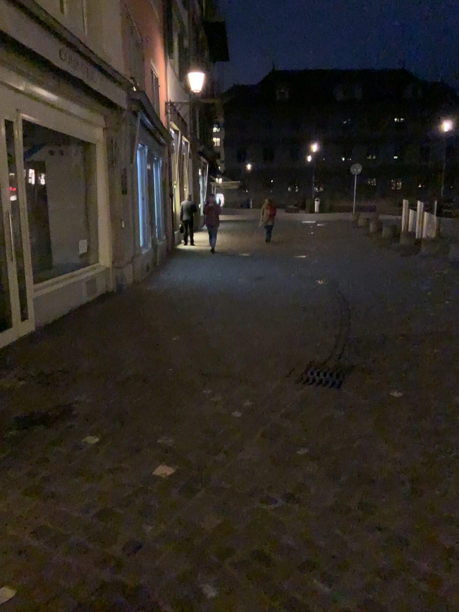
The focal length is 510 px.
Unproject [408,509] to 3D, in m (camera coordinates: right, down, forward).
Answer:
(0.82, 0.96, 2.32)

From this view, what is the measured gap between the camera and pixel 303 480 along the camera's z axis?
2.58 m

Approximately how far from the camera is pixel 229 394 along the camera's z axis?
3.84 metres

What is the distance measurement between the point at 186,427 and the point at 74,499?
954 mm

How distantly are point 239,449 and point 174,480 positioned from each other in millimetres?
495

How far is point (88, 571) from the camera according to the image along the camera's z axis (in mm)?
1898

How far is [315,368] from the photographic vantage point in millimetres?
4508

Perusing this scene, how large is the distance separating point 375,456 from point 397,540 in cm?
78

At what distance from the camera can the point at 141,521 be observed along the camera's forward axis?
2223mm

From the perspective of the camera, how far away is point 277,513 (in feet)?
7.47

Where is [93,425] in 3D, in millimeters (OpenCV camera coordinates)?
(-860, 803, 3227)

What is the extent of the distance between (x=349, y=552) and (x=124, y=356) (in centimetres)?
313

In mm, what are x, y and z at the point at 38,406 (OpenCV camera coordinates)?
(-1329, 748, 3545)

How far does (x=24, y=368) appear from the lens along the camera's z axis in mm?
4363

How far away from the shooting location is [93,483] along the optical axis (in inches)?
99.9

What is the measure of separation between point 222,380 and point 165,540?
2106mm

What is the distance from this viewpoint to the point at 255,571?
6.20 ft
